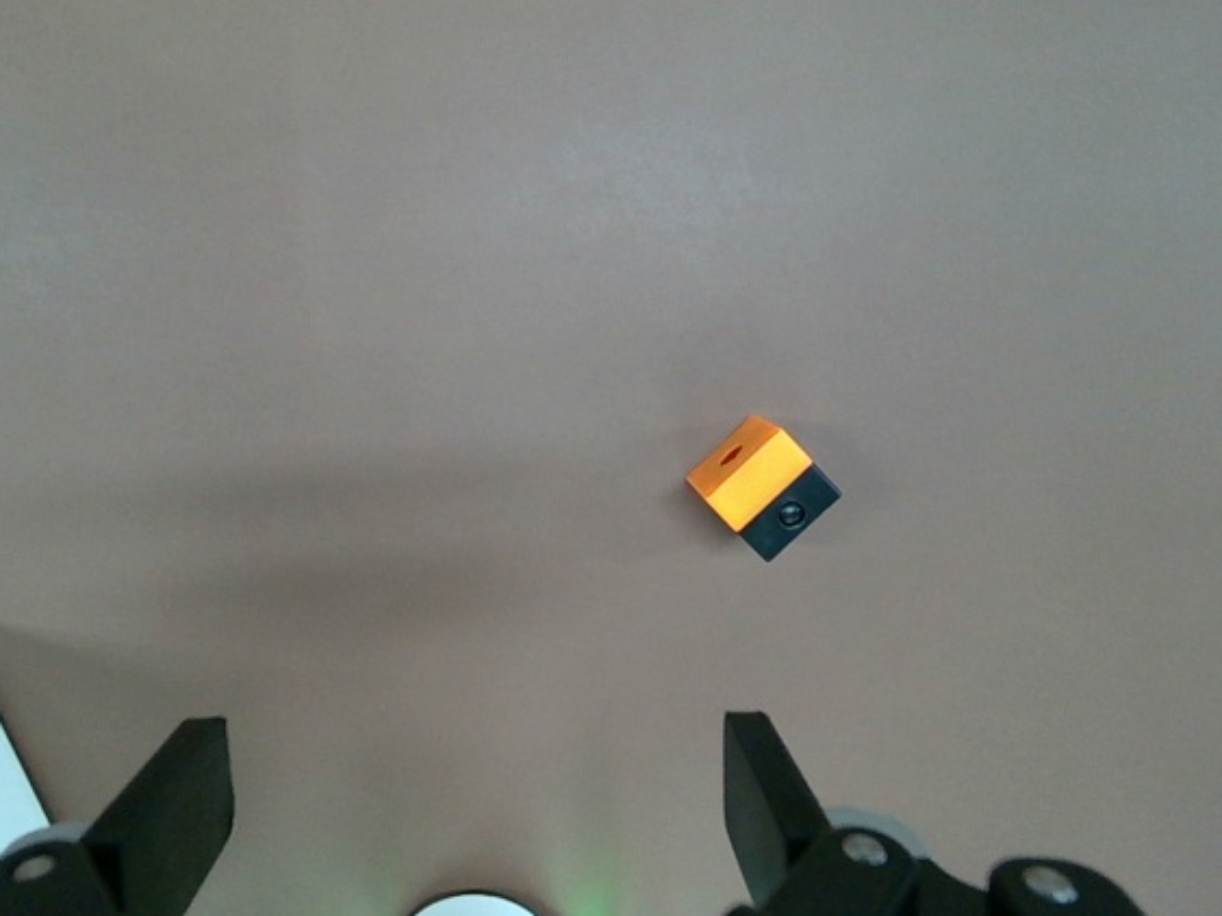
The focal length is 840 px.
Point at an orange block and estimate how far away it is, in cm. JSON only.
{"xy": [752, 469], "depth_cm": 57.6}
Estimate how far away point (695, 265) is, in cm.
62.9
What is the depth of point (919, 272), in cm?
63.1
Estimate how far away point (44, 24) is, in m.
0.599
